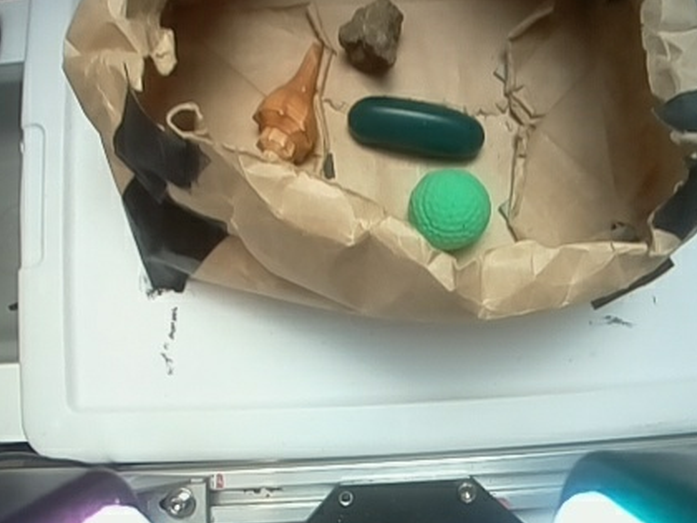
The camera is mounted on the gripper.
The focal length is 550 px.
[INFO] lens-to-spot at pixel x=173, y=479 distance: 292 mm
[INFO] the spot at pixel x=576, y=372 depth estimate: 297 mm
[INFO] the spot at pixel x=360, y=122 observed depth: 291 mm
[INFO] the spot at pixel x=126, y=327 distance to camera: 303 mm
[INFO] distance the spot at pixel x=576, y=372 to the spot at pixel x=126, y=327: 252 mm
[INFO] the spot at pixel x=304, y=143 depth: 281 mm
[INFO] camera range to the spot at pixel x=483, y=219: 270 mm
